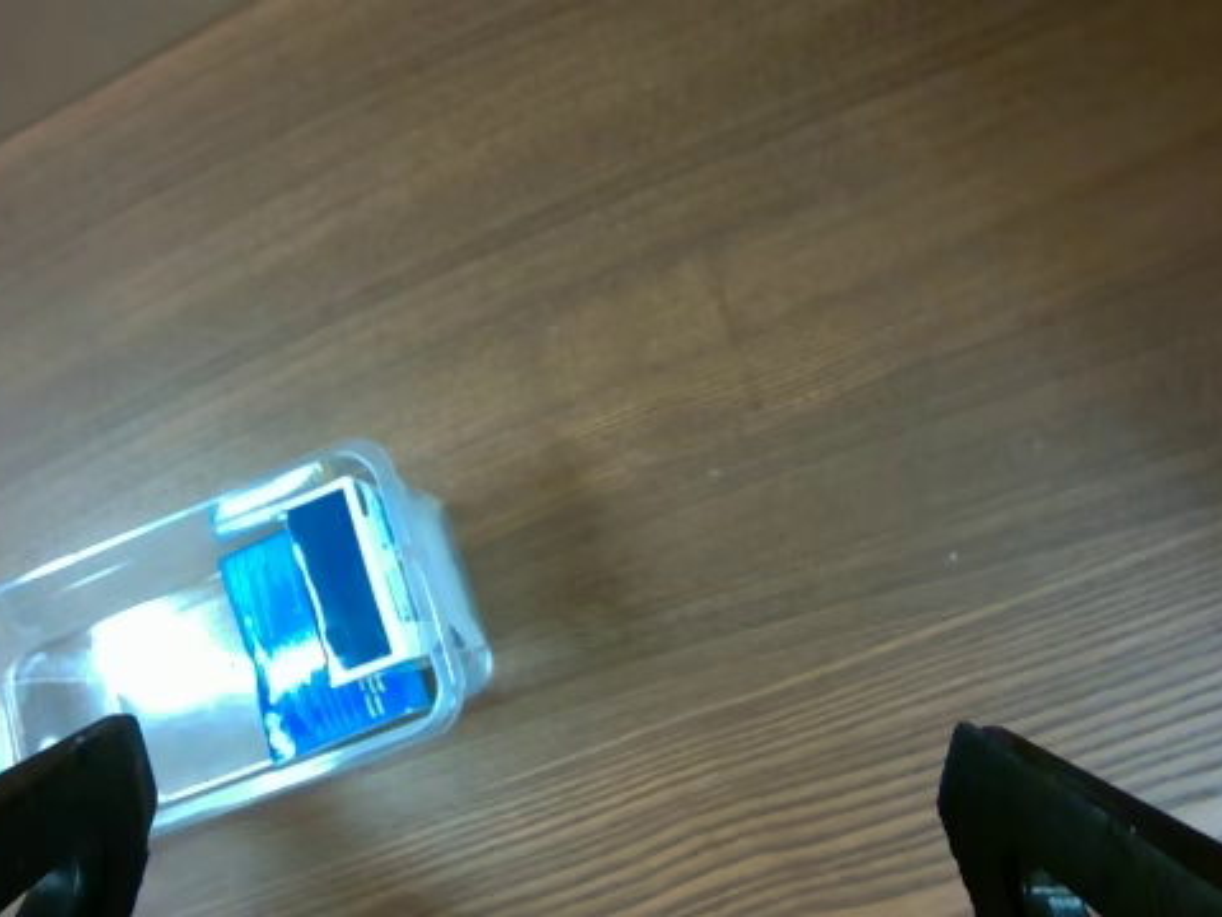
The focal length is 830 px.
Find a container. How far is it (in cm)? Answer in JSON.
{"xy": [260, 622], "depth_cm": 41.9}
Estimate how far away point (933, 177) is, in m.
0.43
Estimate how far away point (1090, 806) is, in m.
0.07
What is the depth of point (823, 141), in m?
0.44
